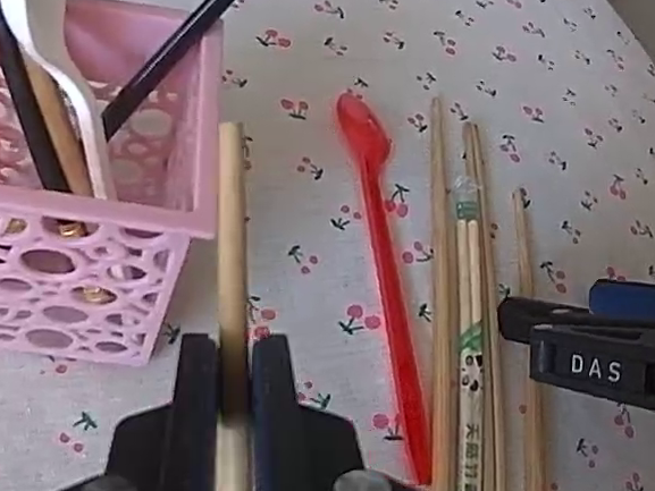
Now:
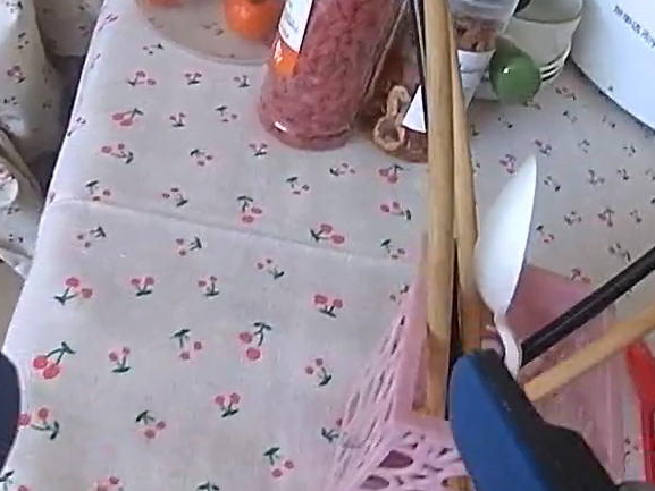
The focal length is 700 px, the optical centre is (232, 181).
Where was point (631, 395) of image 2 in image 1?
[344, 157]
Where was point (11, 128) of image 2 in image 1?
out of view
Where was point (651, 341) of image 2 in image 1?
[367, 97]
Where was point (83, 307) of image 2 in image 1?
out of view
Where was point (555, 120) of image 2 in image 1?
out of view
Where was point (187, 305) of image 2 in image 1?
out of view
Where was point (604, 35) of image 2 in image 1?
out of view
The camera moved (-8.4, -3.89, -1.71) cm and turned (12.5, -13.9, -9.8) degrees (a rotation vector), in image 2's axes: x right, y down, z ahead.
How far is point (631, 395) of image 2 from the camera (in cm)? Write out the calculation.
Same point in image 1: (344, 157)
Lens distortion: too large to triangulate
Depth ≈ 30.6 cm
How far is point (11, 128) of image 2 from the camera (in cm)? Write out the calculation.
Same point in image 1: out of view, so can't triangulate
Depth ≈ 56.1 cm
